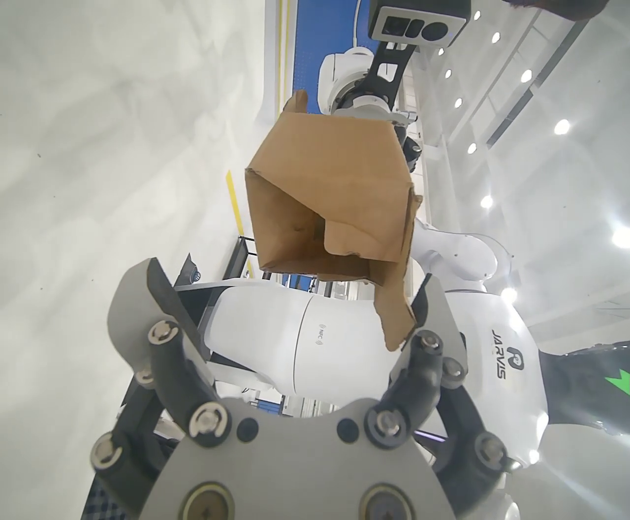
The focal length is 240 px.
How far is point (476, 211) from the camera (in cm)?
456.5
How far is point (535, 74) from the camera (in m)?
3.42
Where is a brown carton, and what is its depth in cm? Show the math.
Position in the image: (333, 203)
Endpoints: (257, 151), (409, 249)
Span in the image = √((409 − 257)² + (249 − 151)²) = 181 px
True span ≈ 9.4 cm
Depth = focal length × true span ÷ span in the image = 240 × 9.4 ÷ 181 = 12.5 cm
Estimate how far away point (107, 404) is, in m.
0.24
